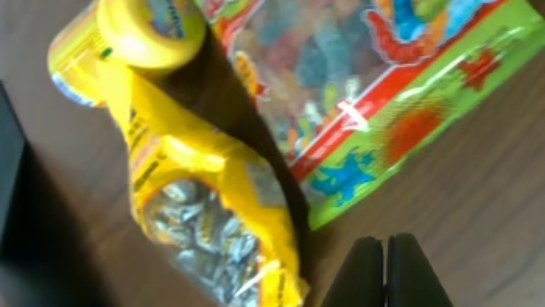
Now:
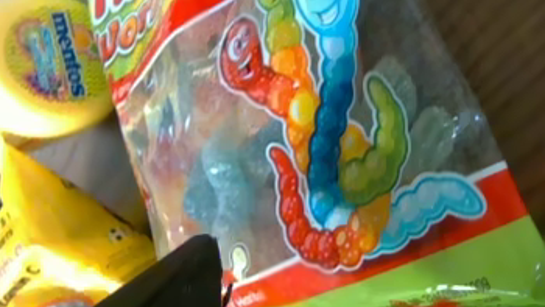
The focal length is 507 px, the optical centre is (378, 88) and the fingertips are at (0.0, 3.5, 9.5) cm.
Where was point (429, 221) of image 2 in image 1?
[473, 10]
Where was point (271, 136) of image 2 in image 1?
[364, 7]
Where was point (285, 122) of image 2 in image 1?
out of view
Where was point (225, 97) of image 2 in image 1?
out of view
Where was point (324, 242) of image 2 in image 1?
[411, 48]
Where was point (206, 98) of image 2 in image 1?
out of view
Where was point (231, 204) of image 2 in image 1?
[339, 58]
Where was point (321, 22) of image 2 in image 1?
out of view
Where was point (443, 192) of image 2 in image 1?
out of view
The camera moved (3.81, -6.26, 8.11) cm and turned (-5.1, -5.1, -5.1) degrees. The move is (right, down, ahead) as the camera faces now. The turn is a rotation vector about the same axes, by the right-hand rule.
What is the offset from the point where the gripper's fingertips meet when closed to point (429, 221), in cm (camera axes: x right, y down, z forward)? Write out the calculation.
Same point in image 1: (473, 10)
Lens distortion: small
Corrected for the turn = (473, 10) rotated by (5.1, 5.1, 5.1) degrees = (532, -28)
Disparity in y = -28 - 221 = -249 px
Pixels from centre = -28 - 88 = -116 px
Depth = (focal length * move down - pixels from centre * move ahead) / disparity = (507 * (-6.26) - (-116) * 8.11) / (-249) = (-3173.82 - (-940.76)) / (-249) = -2233.06 / (-249) = 9.0 cm
Right of the camera = (x - centre x) * depth / focal length = (429 - 378) * 9.0 / 507 = 0.9 cm
Down from the camera = (y - centre y) * depth / focal length = (221 - 88) * 9.0 / 507 = 2.4 cm
From the fingertips = (right, down, depth) - fingertips = (0.9, 2.4, 9.0) - (0.0, 3.5, 9.5) = (0.9, -1.1, -0.5) cm
If I closed now, would that point be between the fingertips? maybe
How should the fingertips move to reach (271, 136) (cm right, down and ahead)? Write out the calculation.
Same point in image 1: (364, 7)
Lens distortion: small
Corrected for the turn = (364, 7) rotated by (5.1, 5.1, 5.1) degrees = (419, -39)
Disparity in y = -39 - 136 = -175 px
Pixels from centre = -39 - 88 = -127 px
Depth = (focal length * move down - pixels from centre * move ahead) / disparity = (507 * (-6.26) - (-127) * 8.11) / (-175) = (-3173.82 - (-1029.97)) / (-175) = -2143.85 / (-175) = 12.3 cm
Right of the camera = (x - centre x) * depth / focal length = (271 - 378) * 12.3 / 507 = -2.6 cm
Down from the camera = (y - centre y) * depth / focal length = (136 - 88) * 12.3 / 507 = 1.2 cm
From the fingertips = (right, down, depth) - fingertips = (-2.6, 1.2, 12.3) - (0.0, 3.5, 9.5) = (-2.6, -2.3, 2.8) cm
If I closed now, would that point be between the fingertips? no
